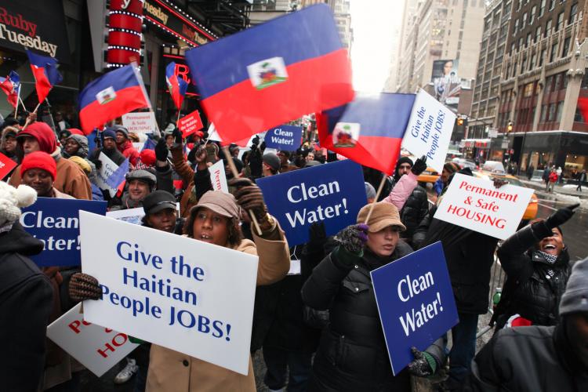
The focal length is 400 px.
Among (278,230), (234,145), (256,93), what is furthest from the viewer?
(234,145)

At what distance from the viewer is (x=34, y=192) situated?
1.92m

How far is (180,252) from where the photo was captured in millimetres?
2059

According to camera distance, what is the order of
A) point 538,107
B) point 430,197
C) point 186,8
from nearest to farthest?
point 430,197 < point 186,8 < point 538,107

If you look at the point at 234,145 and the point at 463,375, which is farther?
the point at 234,145

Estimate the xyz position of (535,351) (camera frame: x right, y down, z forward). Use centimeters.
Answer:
(92, 59, 154)

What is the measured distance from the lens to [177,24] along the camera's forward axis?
69.6 feet

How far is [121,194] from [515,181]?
12624 mm

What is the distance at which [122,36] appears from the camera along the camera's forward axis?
15211 mm

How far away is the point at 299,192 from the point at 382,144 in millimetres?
789

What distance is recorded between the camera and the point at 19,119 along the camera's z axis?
7410 millimetres

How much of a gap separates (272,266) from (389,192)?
12.7ft

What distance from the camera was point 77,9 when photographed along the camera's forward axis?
50.9 ft

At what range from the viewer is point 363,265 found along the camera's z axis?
2.62m

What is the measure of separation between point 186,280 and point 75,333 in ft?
3.80

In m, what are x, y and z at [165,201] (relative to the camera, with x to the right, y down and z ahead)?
(-1.07, 0.05, 3.34)

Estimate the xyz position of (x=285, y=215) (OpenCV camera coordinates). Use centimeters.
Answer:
(-7, 17, 334)

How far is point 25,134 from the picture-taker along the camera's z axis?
3943 millimetres

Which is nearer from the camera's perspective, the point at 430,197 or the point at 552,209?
the point at 430,197

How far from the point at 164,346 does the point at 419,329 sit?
5.12ft

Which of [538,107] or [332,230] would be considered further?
[538,107]

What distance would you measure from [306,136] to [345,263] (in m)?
35.9

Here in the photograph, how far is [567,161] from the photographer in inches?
1718
